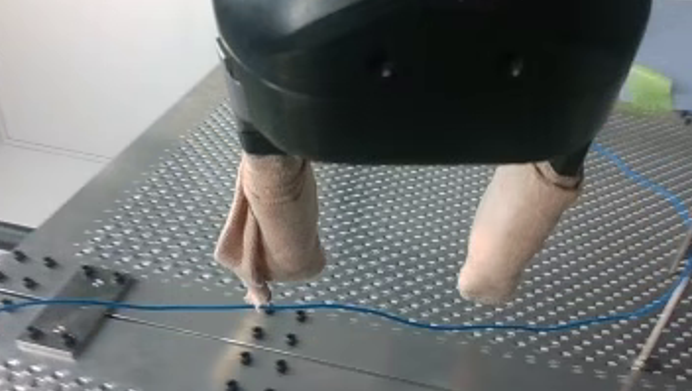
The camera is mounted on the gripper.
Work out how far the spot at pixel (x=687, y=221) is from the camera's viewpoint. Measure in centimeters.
73.5 centimeters
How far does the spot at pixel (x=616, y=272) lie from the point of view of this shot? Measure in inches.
25.0 inches
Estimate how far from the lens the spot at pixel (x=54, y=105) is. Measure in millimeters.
1913 millimeters
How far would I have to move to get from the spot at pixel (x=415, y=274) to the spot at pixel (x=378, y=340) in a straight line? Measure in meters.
0.104 meters
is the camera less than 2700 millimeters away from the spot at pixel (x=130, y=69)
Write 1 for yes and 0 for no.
1
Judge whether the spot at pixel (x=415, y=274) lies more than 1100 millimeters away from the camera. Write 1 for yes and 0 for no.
0
